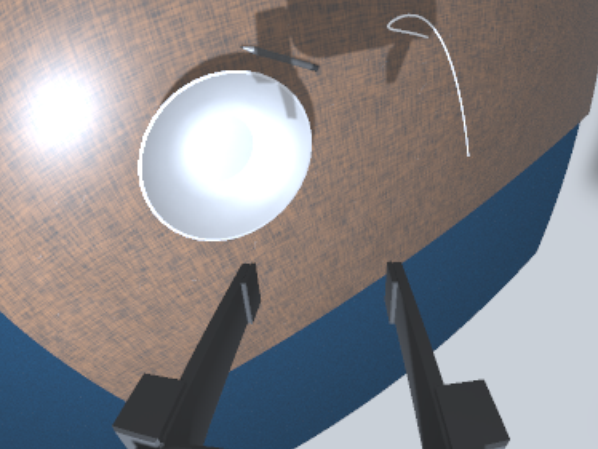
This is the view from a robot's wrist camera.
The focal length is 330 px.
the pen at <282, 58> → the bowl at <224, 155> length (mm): 120
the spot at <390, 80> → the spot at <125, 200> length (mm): 359
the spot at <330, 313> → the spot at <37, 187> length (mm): 2116
